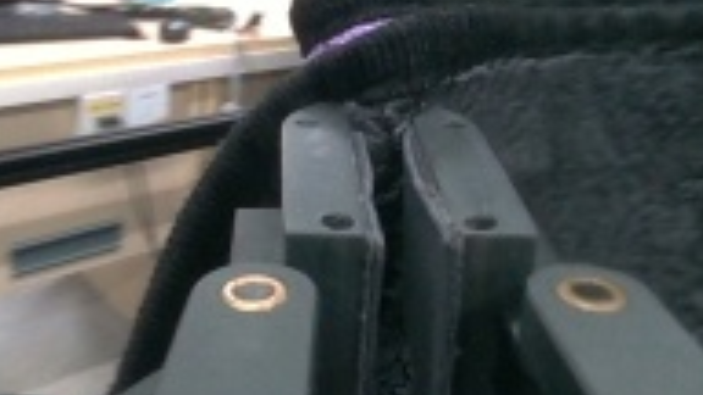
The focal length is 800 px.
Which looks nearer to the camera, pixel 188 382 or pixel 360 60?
pixel 188 382

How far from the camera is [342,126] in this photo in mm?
102

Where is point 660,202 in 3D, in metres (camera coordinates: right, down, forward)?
(0.057, 0.001, 0.153)

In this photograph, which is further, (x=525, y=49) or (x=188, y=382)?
(x=525, y=49)

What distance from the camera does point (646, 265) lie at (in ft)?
0.515

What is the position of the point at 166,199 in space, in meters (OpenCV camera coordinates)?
(-0.355, 0.003, 1.497)

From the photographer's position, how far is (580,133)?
0.139 m

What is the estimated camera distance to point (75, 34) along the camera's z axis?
1388mm

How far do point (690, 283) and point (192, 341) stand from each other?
0.122 metres

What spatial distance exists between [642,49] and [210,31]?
146.0cm

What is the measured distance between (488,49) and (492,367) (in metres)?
0.058

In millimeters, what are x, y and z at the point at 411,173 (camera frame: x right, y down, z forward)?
(7, -3, 92)

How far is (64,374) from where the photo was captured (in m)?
1.655

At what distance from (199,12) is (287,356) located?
1.640 m

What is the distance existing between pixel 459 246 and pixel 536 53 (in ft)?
0.202

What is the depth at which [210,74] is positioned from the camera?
143.3 centimetres

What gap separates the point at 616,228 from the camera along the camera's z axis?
0.495 feet

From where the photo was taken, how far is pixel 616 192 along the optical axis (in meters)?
0.146

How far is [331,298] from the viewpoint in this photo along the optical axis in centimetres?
8.1
